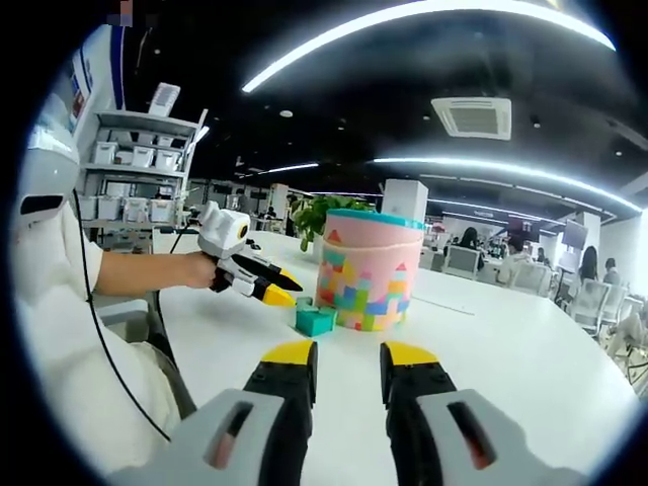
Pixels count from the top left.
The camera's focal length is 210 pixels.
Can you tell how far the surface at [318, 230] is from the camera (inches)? 33.0 in
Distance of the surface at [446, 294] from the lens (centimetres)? 65.8 cm
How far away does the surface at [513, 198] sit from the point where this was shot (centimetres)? 431.7 cm
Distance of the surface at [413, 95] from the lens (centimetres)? 205.5 cm
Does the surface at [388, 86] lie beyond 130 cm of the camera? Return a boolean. true
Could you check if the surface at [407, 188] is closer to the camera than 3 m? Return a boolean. false
